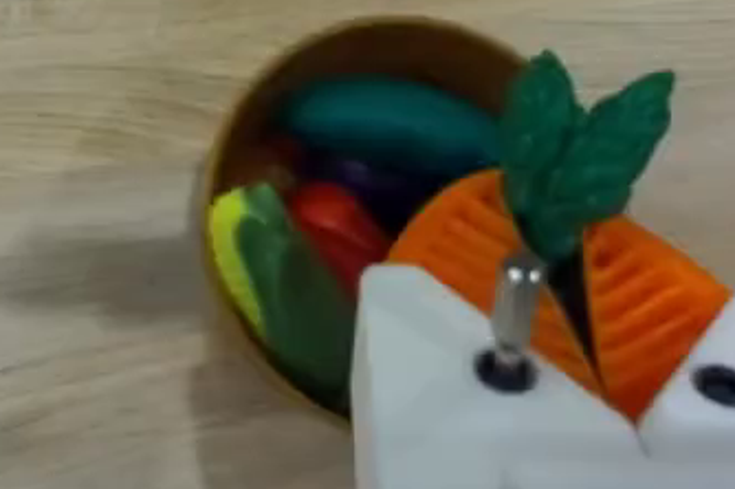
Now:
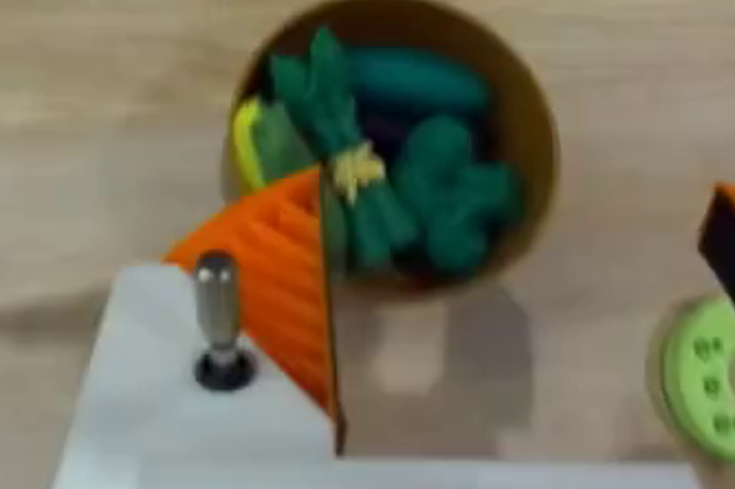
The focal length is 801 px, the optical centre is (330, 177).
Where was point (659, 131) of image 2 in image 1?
[702, 154]
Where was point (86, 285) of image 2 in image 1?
[24, 393]
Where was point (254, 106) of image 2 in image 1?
[240, 196]
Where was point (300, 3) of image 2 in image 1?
[276, 16]
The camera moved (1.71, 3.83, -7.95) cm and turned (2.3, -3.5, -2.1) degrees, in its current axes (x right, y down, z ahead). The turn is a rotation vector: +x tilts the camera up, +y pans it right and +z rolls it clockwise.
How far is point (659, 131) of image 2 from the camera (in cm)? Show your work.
Match in image 1: (702, 154)
Lens distortion: small
With the camera's turn undone = (702, 154) rotated by (-2.3, 3.5, 2.1) degrees = (763, 201)
Shift in x = 763 - 659 = 104 px
Pixels from centre = 763 - 330 = 433 px
Depth = (focal length * move right - pixels from centre * move ahead) / shift = (801 * 1.71 - 433 * (-7.95)) / 104 = (1369.71 - (-3442.35)) / 104 = 4812.06 / 104 = 46.3 cm
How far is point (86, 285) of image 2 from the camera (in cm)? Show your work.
Match in image 1: (24, 393)
Lens distortion: small
With the camera's turn undone = (24, 393) rotated by (-2.3, 3.5, 2.1) degrees = (68, 412)
Shift in y = 412 - 285 = 127 px
Pixels from centre = 412 - 177 = 235 px
Depth = (focal length * move down - pixels from centre * move ahead) / shift = (801 * 3.83 - 235 * (-7.95)) / 127 = (3067.83 - (-1868.25)) / 127 = 4936.08 / 127 = 38.9 cm
